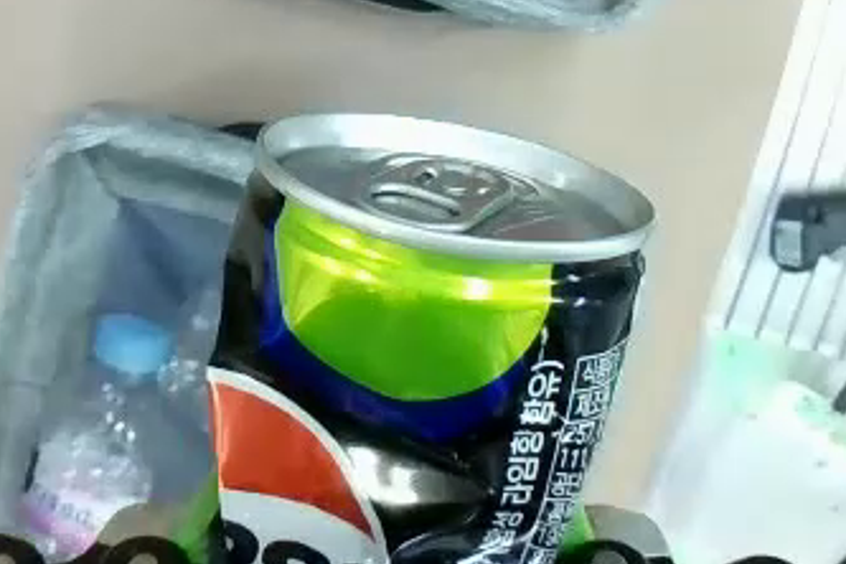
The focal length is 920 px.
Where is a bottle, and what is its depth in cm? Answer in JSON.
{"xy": [90, 468], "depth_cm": 43.0}
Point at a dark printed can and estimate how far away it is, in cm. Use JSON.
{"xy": [433, 283], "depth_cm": 10.4}
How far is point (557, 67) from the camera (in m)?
0.472
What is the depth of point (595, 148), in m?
0.486
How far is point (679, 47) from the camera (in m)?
0.486
